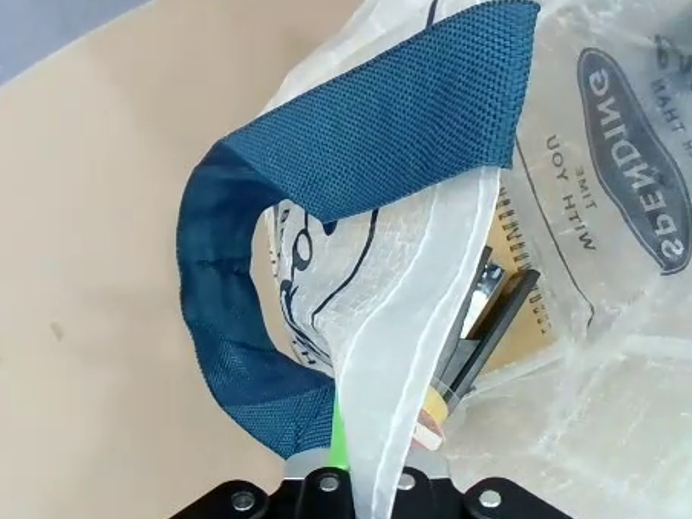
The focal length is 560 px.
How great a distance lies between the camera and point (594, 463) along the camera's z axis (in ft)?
0.781

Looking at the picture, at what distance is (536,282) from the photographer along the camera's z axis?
36.2 cm

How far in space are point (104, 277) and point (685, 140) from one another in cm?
36.2

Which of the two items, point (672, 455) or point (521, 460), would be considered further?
point (521, 460)

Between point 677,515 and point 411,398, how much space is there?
14.1 cm

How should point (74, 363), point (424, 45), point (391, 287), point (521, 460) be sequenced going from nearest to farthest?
point (424, 45)
point (391, 287)
point (521, 460)
point (74, 363)

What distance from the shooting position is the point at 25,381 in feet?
1.117

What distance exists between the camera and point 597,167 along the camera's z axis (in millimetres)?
299

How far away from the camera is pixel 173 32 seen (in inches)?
14.98

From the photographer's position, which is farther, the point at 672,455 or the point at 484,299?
the point at 484,299

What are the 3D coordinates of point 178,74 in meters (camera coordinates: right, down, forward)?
(-0.123, -0.136, 0.378)

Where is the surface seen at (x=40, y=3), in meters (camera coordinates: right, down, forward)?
(-0.822, -0.690, 1.219)

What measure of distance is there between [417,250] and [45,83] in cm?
36.2

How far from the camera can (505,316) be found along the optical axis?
352mm

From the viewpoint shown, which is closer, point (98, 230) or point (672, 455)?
point (672, 455)

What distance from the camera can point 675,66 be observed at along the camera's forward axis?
21.9 centimetres

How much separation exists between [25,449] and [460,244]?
36.3cm

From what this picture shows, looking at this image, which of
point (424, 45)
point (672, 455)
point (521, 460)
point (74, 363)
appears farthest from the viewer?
point (74, 363)

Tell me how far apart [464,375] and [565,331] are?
0.310 ft

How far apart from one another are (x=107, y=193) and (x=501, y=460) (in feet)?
1.021

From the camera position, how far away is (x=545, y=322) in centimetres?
40.3

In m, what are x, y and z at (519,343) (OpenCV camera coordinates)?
(0.130, 0.063, 0.398)

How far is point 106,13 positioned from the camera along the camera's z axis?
125.4 cm
